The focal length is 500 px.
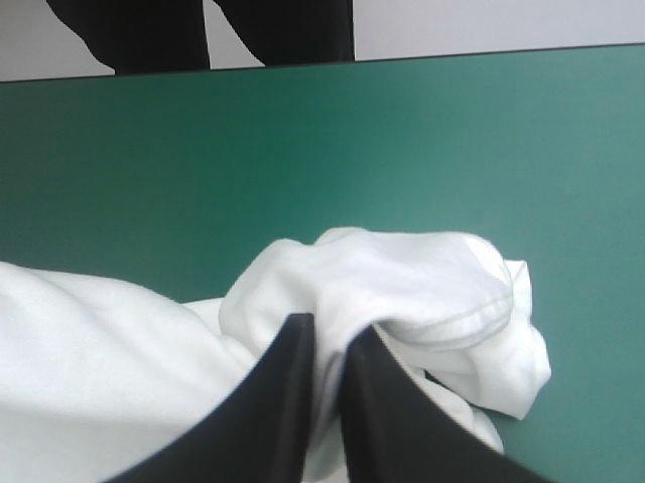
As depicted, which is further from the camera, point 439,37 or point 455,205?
point 439,37

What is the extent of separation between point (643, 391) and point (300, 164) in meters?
0.202

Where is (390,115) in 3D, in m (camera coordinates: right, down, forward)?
(0.042, -0.062, 0.300)

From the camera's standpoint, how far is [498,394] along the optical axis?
0.648 ft

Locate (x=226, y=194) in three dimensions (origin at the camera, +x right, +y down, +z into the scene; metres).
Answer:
(-0.058, -0.014, 0.302)

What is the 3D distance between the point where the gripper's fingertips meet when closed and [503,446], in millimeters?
138

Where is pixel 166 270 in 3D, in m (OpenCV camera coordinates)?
(-0.089, 0.030, 0.288)

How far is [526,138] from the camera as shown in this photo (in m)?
0.273

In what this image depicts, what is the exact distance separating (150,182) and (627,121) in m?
0.277

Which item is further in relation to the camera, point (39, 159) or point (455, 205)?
point (39, 159)

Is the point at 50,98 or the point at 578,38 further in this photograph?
the point at 578,38

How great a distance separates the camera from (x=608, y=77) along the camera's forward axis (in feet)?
0.915

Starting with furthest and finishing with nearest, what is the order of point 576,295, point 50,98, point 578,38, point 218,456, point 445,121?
1. point 578,38
2. point 50,98
3. point 445,121
4. point 576,295
5. point 218,456

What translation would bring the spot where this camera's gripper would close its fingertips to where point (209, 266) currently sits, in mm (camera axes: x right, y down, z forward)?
(-65, -5, 162)

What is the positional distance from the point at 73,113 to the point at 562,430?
358 millimetres

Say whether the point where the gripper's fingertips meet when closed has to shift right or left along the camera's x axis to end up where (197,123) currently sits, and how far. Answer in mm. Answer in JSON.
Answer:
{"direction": "left", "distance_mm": 84}

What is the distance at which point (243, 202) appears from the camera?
297 mm

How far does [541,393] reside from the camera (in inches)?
8.69

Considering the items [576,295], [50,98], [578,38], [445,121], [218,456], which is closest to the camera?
[218,456]

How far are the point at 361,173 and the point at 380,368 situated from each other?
0.668ft

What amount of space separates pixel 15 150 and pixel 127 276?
14.9cm

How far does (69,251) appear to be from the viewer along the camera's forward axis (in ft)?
1.016

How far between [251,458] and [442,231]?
211mm

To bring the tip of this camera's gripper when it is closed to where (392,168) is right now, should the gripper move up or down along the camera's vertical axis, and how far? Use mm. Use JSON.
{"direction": "up", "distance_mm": 61}

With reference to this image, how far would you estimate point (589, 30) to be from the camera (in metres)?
1.128

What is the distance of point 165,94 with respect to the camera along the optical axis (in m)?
0.349

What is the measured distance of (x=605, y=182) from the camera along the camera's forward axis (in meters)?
0.254
